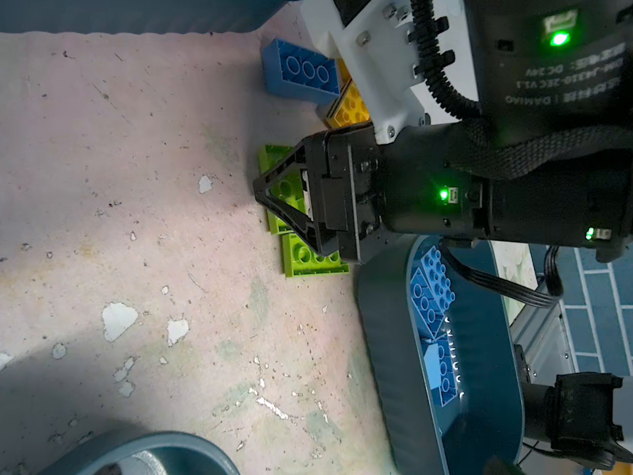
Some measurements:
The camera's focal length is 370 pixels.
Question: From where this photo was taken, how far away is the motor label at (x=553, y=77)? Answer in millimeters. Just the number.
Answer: 123

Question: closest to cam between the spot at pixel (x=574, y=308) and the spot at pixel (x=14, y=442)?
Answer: spot at pixel (x=14, y=442)

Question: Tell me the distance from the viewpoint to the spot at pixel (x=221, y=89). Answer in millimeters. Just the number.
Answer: 276

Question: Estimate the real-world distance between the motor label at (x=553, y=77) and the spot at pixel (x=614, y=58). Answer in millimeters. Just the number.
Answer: 15

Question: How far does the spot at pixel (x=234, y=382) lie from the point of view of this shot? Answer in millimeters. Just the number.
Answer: 250

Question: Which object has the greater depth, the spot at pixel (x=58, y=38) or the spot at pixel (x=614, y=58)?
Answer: spot at pixel (x=58, y=38)

